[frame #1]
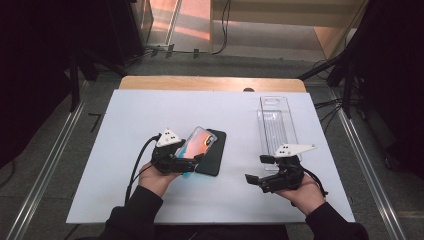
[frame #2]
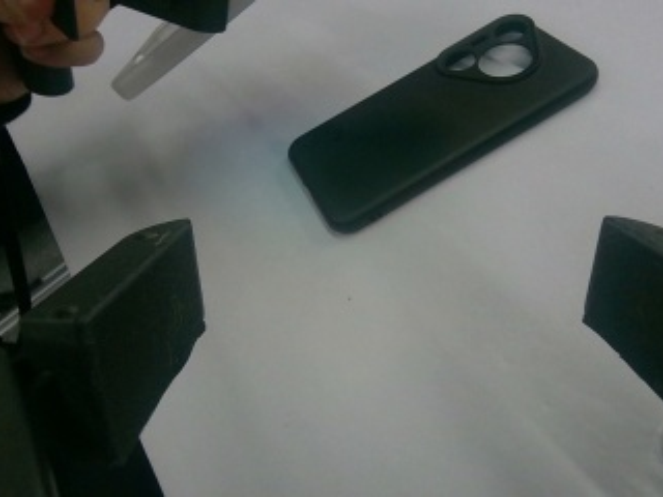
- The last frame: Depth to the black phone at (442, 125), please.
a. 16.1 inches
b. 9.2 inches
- b
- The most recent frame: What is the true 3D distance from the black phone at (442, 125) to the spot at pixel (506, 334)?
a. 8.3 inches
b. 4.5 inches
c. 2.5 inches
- b
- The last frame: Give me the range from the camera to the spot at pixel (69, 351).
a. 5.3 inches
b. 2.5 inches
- b
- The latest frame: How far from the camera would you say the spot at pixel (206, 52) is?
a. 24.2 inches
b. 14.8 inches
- b
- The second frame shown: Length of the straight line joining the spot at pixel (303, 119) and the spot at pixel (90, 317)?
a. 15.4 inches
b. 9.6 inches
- b
